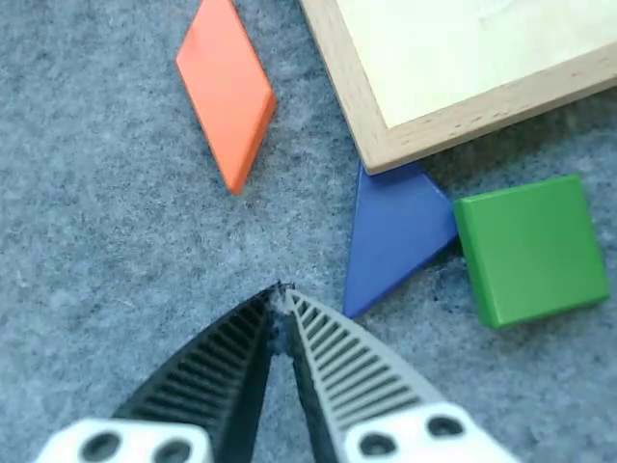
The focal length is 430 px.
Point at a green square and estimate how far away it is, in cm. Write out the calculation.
Position in the image: (529, 249)
Opposite edges: (515, 187), (548, 315)
Apparent size = sqrt((548 - 515)^2 + (315 - 187)^2) = 132 px
Real size: about 3.3 cm
Depth = focal length * real size / apparent size = 430 * 3.3 / 132 = 10.8 cm
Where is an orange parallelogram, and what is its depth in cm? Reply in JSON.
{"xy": [228, 89], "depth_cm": 13.7}
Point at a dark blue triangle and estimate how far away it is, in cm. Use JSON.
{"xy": [396, 232], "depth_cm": 12.5}
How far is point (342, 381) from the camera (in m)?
0.087
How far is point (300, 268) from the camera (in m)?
0.139
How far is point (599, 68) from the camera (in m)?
0.119
